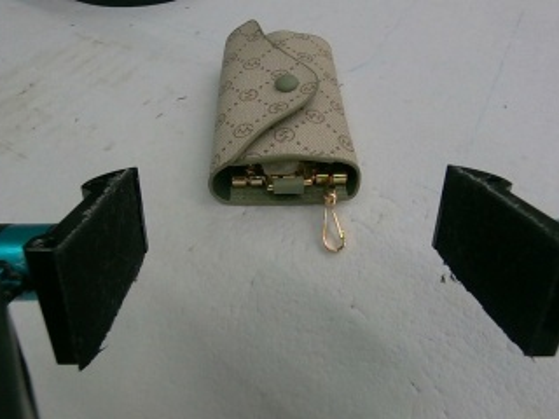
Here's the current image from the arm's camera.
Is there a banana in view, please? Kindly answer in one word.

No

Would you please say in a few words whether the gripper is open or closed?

The gripper is open.

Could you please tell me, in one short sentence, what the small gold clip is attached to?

The small gold clip is attached to the open end of the patterned pouch.

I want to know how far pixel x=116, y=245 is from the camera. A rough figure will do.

about 85 mm

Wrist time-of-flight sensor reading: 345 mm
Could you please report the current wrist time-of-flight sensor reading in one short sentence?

The wrist time-of-flight sensor reads 345 mm.

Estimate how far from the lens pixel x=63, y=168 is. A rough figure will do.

about 174 mm

